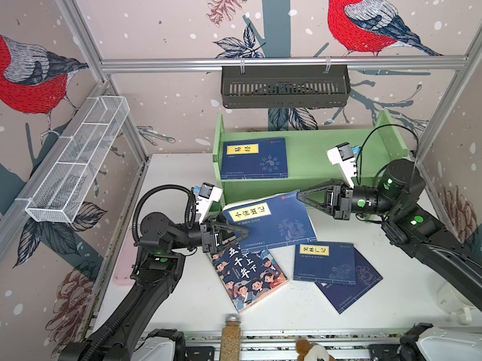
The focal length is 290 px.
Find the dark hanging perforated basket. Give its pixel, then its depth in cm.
(258, 86), 107.7 cm
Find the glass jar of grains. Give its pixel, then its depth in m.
(231, 338), 0.740 m
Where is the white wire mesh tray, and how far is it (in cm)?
(76, 172), 76.3 cm
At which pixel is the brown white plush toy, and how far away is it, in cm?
(310, 356), 72.9 cm
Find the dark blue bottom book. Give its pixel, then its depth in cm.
(341, 296), 84.5 cm
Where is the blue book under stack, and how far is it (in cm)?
(315, 261), 90.3 cm
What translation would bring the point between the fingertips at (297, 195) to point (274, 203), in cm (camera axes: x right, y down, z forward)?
-4.7, 1.8, 2.0
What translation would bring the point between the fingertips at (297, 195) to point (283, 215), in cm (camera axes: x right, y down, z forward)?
-2.9, 4.4, 1.8
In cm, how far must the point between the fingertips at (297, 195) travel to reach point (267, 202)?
6.7
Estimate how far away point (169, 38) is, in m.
0.90
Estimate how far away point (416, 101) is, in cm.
107.2
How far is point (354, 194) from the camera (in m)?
0.57
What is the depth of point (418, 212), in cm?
56.3
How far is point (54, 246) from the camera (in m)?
0.77
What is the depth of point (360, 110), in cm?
111.1
